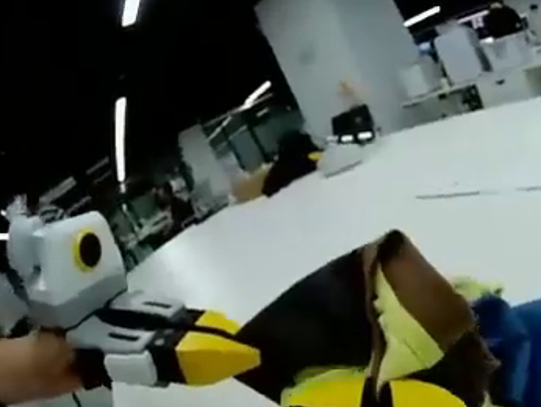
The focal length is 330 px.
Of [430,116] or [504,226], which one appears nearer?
[504,226]

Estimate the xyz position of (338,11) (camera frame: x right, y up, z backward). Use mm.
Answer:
(569, 1999, -2998)

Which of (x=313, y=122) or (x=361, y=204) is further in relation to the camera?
(x=313, y=122)

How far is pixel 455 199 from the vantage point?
0.416 metres

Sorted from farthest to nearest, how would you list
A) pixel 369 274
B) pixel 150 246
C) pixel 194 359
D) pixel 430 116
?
pixel 150 246, pixel 430 116, pixel 194 359, pixel 369 274

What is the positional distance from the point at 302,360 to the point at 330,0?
3606 millimetres

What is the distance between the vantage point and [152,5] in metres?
2.908

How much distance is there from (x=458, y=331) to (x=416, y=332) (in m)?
0.016

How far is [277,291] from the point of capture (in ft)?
1.506

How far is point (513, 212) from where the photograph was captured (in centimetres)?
30.1

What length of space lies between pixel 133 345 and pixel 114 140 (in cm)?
583.0

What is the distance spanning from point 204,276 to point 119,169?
5.323m

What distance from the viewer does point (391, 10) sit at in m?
3.234

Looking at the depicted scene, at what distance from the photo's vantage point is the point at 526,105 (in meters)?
0.697

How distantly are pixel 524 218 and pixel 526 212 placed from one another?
13 mm

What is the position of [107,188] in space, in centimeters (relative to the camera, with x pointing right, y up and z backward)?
(-291.0, 28.7, -533.3)

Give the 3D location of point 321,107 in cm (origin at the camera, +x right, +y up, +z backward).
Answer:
(53.6, 109.0, -362.7)

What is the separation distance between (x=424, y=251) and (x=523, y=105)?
0.718m

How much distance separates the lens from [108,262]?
227 millimetres

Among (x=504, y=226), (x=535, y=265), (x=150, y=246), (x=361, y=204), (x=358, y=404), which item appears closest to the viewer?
(x=358, y=404)

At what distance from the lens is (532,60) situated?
1.685m

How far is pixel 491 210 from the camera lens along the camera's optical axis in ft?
1.090
